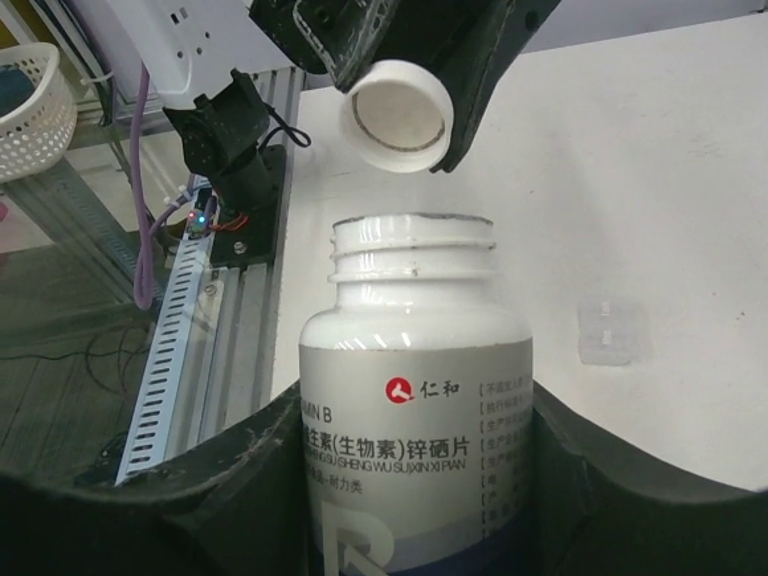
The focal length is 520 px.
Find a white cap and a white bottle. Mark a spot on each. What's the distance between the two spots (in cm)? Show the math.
White cap: at (399, 109), depth: about 17.5 cm
White bottle: at (416, 370), depth: about 9.0 cm
Gap in the image plane: about 8.1 cm
Depth gap = 17.5 - 9.0 = 8.5 cm
Total distance = sqrt(gap in the image plane^2 + depth gap^2) = sqrt(8.1^2 + 8.5^2) = 11.7 cm
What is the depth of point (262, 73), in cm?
79.6
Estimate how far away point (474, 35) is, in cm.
19.9
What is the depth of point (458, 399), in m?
0.09
